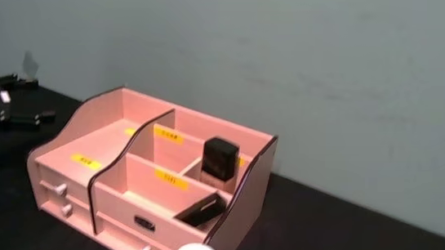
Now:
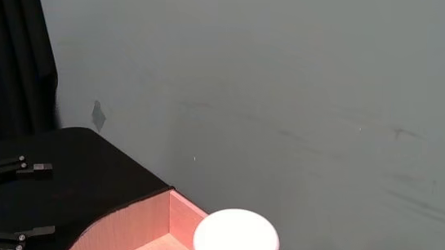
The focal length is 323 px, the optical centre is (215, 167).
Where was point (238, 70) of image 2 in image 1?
[152, 14]
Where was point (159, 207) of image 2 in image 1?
[117, 98]
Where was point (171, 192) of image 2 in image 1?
[123, 89]
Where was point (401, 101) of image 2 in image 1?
[244, 24]
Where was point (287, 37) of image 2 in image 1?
out of view
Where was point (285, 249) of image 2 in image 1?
hidden
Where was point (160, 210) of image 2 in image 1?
[117, 101]
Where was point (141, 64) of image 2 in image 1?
[72, 15]
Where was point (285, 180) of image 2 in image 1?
[191, 84]
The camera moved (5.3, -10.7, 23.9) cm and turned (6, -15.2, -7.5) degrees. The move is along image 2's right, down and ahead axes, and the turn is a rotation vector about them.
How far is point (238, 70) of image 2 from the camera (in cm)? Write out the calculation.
In image 1: (152, 14)
Lens distortion: small
Without the rotation = (152, 14) rotated by (-6, 15.2, 7.5) degrees = (256, 54)
Parallax in x = 256 - 238 = 18 px
Pixels from centre = 256 - 215 = 41 px
Depth = (focal length * move right - pixels from centre * move ahead) / parallax = (323 * 5.3 - 41 * 23.9) / 18 = (1711.9 - 979.9) / 18 = 732 / 18 = 40.7 cm
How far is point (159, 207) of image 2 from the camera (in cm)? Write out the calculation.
In image 1: (117, 98)
Lens distortion: small
Without the rotation = (117, 98) rotated by (-6, 15.2, 7.5) degrees = (213, 129)
Parallax in y = 129 - 207 = -78 px
Pixels from centre = 129 - 167 = -38 px
Depth = (focal length * move down - pixels from centre * move ahead) / parallax = (323 * (-10.7) - (-38) * 23.9) / (-78) = (-3456.1 - (-908.2)) / (-78) = -2547.9 / (-78) = 32.7 cm
